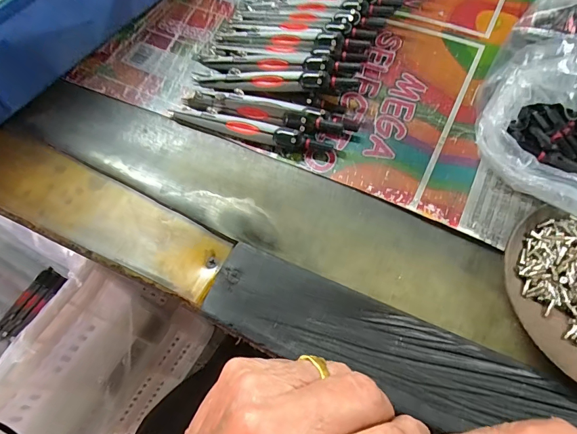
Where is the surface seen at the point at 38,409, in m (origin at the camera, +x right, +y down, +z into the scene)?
(-0.268, 0.206, 0.404)

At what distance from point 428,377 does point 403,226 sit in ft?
0.294

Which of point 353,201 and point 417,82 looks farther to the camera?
point 417,82

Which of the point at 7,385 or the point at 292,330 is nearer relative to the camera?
the point at 292,330

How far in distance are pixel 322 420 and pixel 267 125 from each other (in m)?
0.201

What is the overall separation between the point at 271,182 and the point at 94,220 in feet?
0.397

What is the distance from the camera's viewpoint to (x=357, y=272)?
23.2cm

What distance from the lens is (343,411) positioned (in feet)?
0.443

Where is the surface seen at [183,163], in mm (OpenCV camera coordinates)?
(-76, -39, 274)

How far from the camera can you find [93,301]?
39.5cm

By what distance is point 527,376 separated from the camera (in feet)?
0.624

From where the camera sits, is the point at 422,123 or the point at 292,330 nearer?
the point at 292,330

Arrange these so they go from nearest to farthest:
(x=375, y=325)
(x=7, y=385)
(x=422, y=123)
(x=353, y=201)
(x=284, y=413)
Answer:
(x=284, y=413) → (x=375, y=325) → (x=353, y=201) → (x=422, y=123) → (x=7, y=385)

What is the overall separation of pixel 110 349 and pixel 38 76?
0.319m

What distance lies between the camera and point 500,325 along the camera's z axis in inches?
8.39

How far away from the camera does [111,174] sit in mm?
268

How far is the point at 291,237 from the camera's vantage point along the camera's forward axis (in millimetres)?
243

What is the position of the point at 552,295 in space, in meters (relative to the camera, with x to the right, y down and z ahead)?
(0.144, 0.043, 0.207)

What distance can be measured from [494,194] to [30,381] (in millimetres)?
443

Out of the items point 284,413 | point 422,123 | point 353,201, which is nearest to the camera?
point 284,413

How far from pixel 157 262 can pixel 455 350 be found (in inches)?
7.02

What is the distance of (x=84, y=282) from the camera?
363 mm

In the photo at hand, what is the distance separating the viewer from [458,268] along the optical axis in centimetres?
22.9
